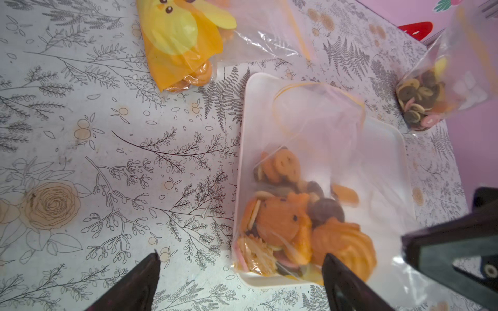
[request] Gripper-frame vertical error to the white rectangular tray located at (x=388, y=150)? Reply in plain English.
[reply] The up/down offset of the white rectangular tray located at (x=388, y=150) from the tool axis, in gripper coordinates, is 5.7 cm down.
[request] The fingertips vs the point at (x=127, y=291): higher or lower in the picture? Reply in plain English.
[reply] The fingertips are higher in the picture.
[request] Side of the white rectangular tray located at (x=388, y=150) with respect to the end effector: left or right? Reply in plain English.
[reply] With the gripper as reference, the white rectangular tray located at (x=388, y=150) sits to the right.
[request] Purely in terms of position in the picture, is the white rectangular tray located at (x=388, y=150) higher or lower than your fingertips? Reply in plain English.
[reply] In the picture, the white rectangular tray located at (x=388, y=150) appears higher than the fingertips.
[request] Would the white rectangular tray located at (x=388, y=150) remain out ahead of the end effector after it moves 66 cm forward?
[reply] No.
